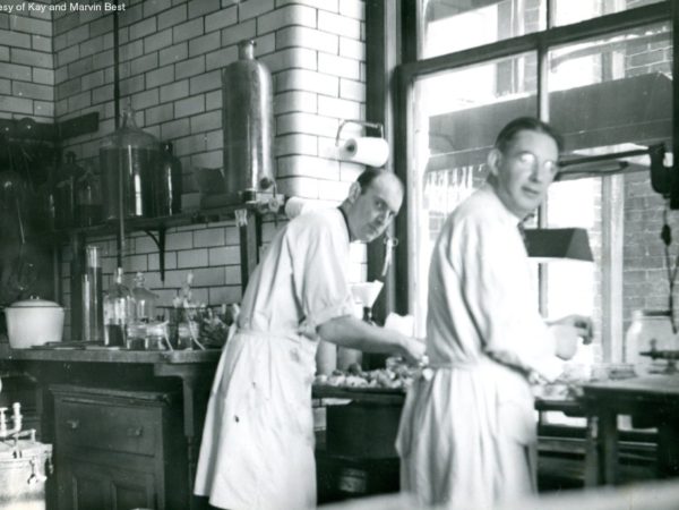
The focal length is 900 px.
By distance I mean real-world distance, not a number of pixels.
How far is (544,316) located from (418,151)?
1.04 m

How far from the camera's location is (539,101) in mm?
3562

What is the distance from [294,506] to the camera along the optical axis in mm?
2994

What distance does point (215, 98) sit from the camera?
4.38 m

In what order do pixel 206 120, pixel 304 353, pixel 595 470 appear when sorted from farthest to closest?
1. pixel 206 120
2. pixel 304 353
3. pixel 595 470

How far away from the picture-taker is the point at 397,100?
4160 mm

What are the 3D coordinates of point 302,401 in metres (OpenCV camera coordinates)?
(-0.13, 0.51, 3.11)

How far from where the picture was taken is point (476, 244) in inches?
91.6

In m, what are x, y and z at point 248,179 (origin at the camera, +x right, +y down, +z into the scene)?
(-0.38, -0.32, 3.81)

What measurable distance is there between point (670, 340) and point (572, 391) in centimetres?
32

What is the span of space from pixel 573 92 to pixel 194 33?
1.98m

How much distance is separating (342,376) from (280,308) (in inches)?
21.2

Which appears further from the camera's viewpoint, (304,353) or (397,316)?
(397,316)

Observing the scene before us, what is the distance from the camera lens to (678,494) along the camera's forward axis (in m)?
0.97

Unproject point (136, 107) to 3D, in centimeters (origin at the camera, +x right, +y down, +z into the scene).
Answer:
(-110, -80, 488)

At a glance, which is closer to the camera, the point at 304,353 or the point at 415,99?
the point at 304,353

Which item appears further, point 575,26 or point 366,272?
point 366,272

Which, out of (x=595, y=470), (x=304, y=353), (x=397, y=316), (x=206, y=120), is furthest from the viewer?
(x=206, y=120)

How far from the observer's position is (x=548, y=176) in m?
2.39

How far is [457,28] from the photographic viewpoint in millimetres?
3975

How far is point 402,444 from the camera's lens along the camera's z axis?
2.54 metres

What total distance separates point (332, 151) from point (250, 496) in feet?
5.35

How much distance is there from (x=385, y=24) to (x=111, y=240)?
6.56ft
